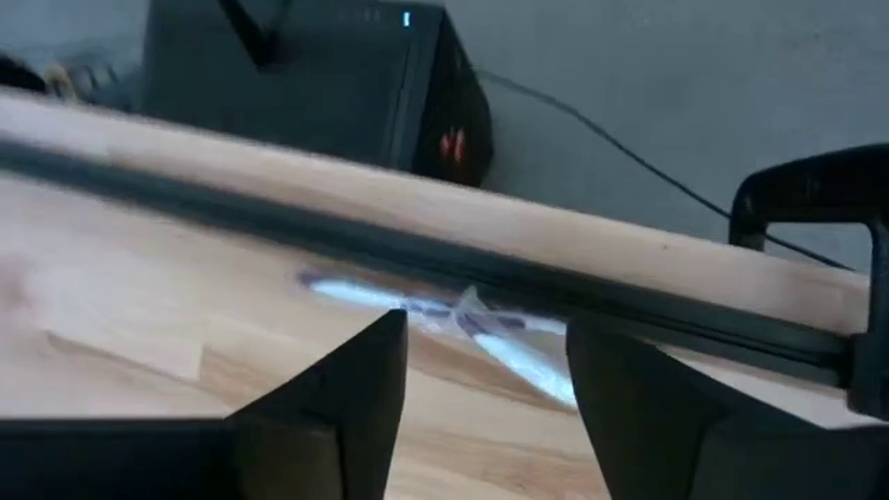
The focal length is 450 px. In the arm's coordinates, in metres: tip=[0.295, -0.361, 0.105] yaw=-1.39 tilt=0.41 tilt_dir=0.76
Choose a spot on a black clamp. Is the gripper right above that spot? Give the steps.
Black clamp: pixel (828, 188)
Going straight down, the gripper lands at: (516, 291)
Error right in the image ≈ 0.134 m
Error up in the image ≈ 0.046 m
Image right, in the arm's axes = (cos(yaw), sin(yaw)) = (cos(-1.39), sin(-1.39)) = (0.180, -0.984)
Image up, in the arm's axes = (-sin(yaw), cos(yaw)) = (0.984, 0.180)
Move = error right × image right + error up × image up = 0.134 × (0.180, -0.984) + 0.046 × (0.984, 0.180) = (0.069, -0.124) m
Goal = tip + move = (0.295, -0.361) + (0.069, -0.124) = (0.364, -0.485) m
Distance to move = √(0.069² + (-0.124)²) = 0.142 m
Lined up (within 0.02 m)? 0.142 ≥ 0.02, so no
